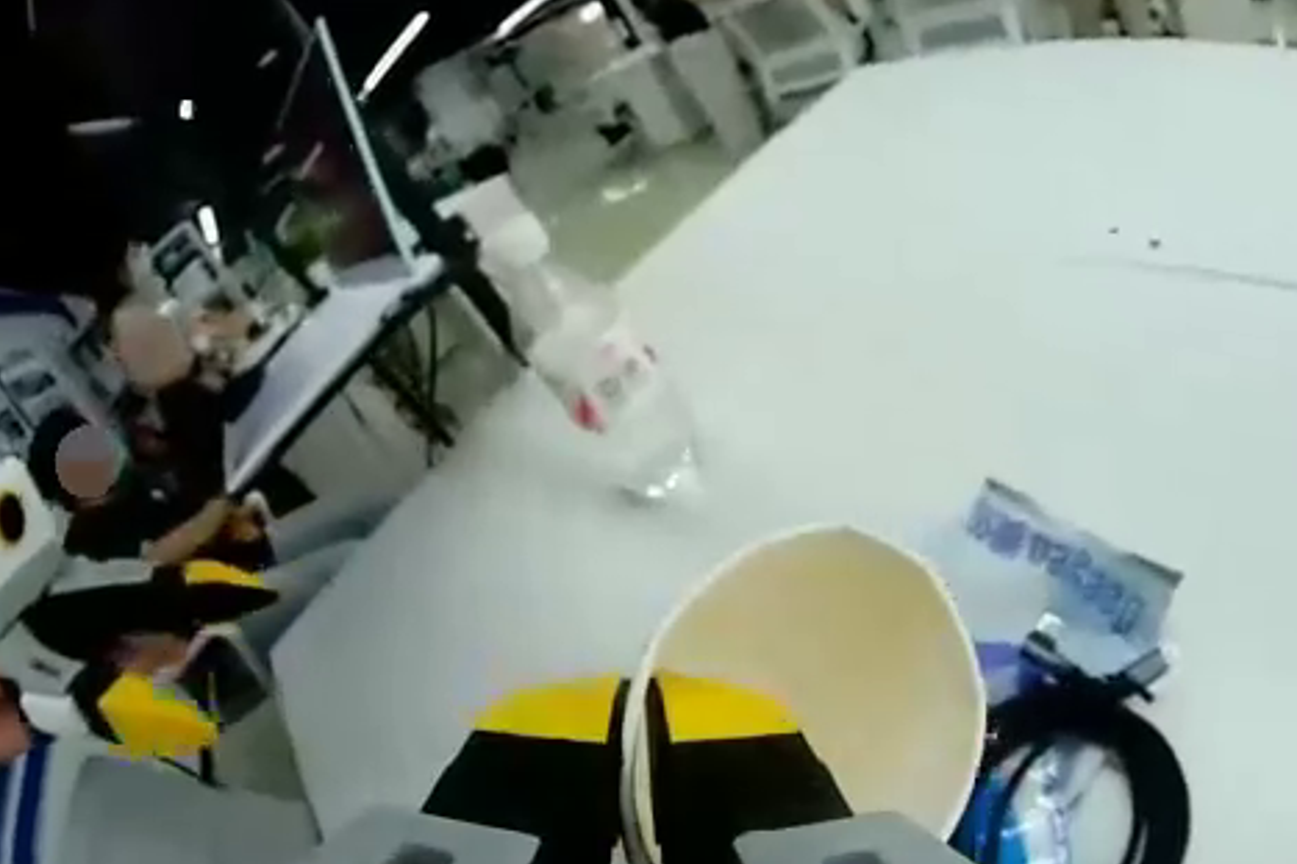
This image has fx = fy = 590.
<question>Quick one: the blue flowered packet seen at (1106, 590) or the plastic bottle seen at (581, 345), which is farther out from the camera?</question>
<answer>plastic bottle</answer>
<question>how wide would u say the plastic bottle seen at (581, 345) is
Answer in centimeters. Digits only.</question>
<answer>4.9</answer>
